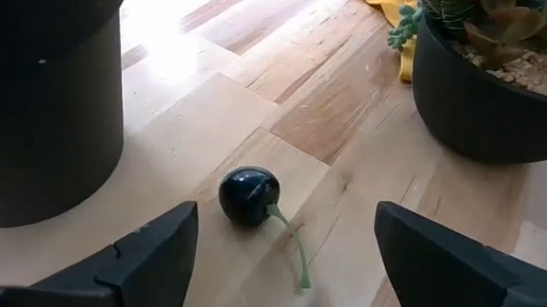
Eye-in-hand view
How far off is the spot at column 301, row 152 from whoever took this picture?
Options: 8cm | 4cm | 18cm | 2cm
18cm
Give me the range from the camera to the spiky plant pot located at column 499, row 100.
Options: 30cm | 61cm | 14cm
14cm
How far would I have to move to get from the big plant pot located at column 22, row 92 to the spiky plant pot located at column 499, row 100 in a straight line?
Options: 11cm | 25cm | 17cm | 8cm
17cm
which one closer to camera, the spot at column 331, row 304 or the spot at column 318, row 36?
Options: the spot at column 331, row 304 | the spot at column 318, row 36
the spot at column 331, row 304
